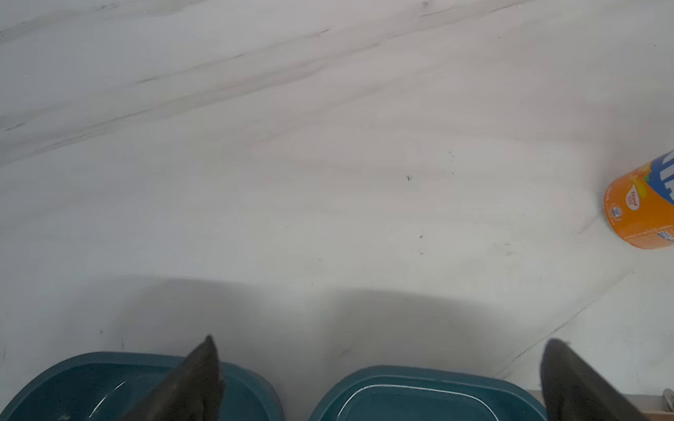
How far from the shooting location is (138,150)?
13.60 inches

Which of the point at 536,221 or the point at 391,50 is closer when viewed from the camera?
the point at 536,221

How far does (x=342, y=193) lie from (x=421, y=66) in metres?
0.16

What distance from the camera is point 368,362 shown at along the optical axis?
292mm

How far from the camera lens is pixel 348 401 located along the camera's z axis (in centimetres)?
28.2

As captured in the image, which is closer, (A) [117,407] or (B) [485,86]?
(A) [117,407]

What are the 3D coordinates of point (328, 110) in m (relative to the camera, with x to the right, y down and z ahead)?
(-0.007, -0.094, 0.346)

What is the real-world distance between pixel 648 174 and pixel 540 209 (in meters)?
0.09

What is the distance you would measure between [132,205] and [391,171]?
0.754 ft

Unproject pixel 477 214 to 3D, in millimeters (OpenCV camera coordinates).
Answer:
(131, 3, 314)

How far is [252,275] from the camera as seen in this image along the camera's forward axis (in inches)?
12.32

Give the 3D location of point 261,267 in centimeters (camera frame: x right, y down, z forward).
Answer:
(-6.1, 4.2, 31.4)

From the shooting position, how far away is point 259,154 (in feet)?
1.11

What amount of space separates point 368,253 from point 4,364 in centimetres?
27.9

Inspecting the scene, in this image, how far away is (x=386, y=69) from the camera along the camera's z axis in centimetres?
35.4

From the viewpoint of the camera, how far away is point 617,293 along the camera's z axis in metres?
0.29

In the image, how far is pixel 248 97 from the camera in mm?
354

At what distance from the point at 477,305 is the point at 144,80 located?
37.3 cm

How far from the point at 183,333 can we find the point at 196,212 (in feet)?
0.30

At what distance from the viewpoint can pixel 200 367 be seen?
9.5 centimetres

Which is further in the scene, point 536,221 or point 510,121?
point 510,121
